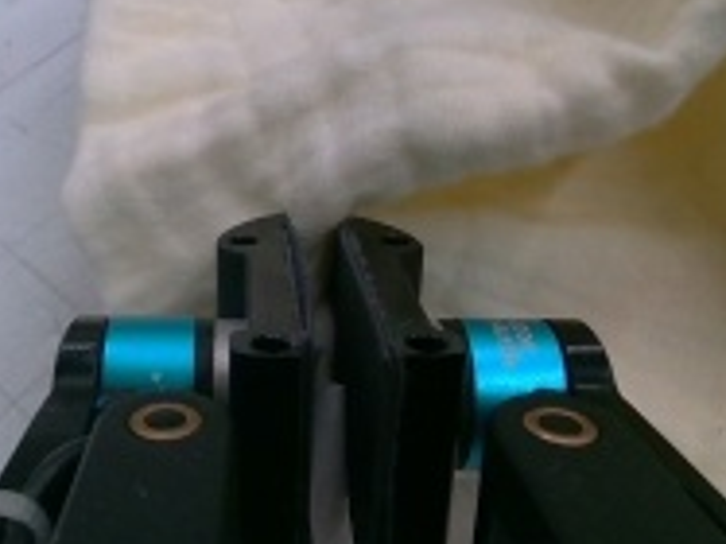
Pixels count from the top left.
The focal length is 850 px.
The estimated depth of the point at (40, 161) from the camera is 165 millimeters.
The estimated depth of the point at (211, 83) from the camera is 134 millimeters.
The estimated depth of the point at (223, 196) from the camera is 120 millimeters.
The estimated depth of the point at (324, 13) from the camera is 148 millimeters.
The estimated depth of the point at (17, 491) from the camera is 67 millimeters.
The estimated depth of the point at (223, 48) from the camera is 141 millimeters.
